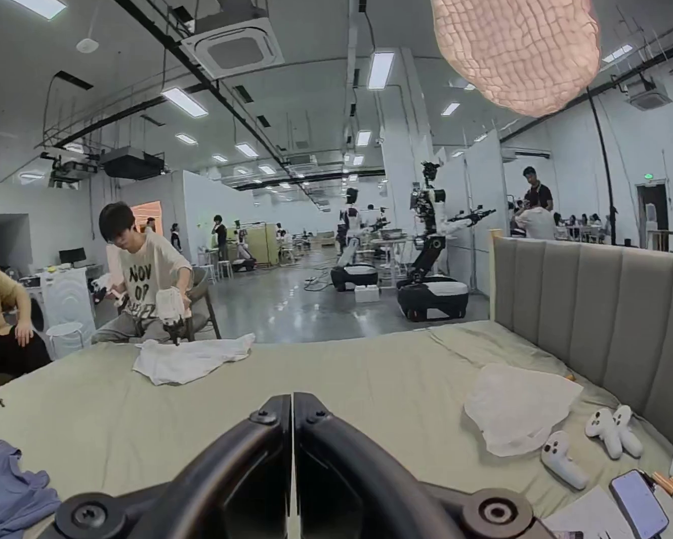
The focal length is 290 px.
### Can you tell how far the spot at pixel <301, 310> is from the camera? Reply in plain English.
Approximately 11.8 feet.

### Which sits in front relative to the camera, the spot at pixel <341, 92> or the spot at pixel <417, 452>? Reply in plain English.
Looks like the spot at pixel <417, 452>.

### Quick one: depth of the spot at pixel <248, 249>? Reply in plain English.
23.6 feet.

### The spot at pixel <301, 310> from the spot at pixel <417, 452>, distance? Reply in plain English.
About 10.5 feet.

